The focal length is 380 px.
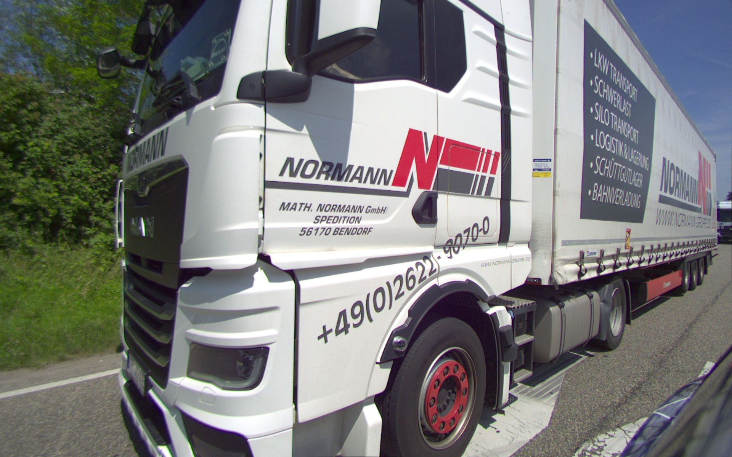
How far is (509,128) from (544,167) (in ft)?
2.62

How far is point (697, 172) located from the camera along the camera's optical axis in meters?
8.35

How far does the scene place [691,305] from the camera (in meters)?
7.14

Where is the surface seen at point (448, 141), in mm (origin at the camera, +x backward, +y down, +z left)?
(-2236, -470, -519)

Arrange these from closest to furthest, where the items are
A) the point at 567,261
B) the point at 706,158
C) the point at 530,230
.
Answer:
1. the point at 530,230
2. the point at 567,261
3. the point at 706,158

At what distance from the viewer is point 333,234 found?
1.98 metres

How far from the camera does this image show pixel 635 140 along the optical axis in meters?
4.58

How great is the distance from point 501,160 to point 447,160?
880mm

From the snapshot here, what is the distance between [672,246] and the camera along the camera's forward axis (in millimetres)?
6728

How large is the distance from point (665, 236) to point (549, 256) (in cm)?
423

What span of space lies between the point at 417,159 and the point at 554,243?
216 centimetres

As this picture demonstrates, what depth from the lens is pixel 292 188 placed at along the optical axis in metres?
1.90

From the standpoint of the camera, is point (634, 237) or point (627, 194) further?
point (634, 237)

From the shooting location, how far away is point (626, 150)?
436 centimetres

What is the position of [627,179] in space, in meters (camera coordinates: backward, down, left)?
(-4.48, -0.50, -3.15)

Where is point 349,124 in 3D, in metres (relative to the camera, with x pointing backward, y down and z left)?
(-1.74, -0.44, 0.05)

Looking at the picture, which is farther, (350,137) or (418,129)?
(418,129)

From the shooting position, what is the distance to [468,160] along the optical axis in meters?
2.54

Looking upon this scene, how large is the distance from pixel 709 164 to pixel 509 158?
432 inches

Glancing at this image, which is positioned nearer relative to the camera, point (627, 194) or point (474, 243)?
point (474, 243)

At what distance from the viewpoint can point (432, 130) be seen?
1.99 meters

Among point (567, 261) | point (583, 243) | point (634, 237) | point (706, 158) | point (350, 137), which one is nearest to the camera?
point (350, 137)

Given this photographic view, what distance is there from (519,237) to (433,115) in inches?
58.3
